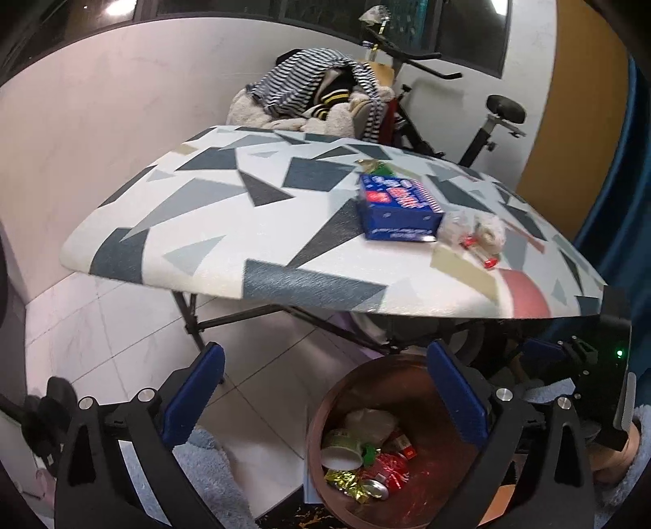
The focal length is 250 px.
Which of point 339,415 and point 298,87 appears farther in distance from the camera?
point 298,87

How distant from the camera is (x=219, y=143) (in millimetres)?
462

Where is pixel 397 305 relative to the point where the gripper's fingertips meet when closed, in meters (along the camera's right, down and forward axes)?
(0.062, -0.006, 0.069)

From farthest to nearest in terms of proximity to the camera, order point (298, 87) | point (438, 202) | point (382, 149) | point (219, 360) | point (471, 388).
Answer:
point (298, 87)
point (382, 149)
point (438, 202)
point (219, 360)
point (471, 388)

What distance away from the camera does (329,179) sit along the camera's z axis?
364 millimetres

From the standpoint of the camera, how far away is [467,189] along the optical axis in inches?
18.38

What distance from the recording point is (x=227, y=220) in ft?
0.814

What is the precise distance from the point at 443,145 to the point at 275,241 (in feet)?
4.749

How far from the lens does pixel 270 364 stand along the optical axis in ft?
2.117

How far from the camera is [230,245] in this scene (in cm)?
21.8

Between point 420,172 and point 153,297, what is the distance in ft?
2.976

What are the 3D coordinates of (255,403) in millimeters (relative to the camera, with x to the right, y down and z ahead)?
(-172, 338, 554)

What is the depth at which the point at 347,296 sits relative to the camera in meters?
0.198

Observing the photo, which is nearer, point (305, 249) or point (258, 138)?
point (305, 249)

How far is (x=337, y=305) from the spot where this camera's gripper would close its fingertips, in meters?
0.066

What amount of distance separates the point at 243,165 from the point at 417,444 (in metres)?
0.623

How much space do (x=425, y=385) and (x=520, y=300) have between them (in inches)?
8.18

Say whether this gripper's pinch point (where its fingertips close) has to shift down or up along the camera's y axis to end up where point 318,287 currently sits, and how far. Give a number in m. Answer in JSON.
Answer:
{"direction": "up", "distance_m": 0.021}

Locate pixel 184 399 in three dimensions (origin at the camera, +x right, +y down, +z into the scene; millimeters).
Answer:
(-48, 45, 68)

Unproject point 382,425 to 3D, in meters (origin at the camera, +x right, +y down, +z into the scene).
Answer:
(0.110, 0.291, 0.395)

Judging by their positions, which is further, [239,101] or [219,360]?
[239,101]

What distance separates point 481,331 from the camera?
559 millimetres

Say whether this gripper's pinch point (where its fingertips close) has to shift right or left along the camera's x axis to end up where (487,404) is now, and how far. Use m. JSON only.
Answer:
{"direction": "right", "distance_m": 0.054}

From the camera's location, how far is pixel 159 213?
0.245 metres

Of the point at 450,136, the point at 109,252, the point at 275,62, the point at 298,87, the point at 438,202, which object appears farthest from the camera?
the point at 450,136

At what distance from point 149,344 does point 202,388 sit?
73.9cm

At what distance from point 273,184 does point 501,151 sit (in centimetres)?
134.8
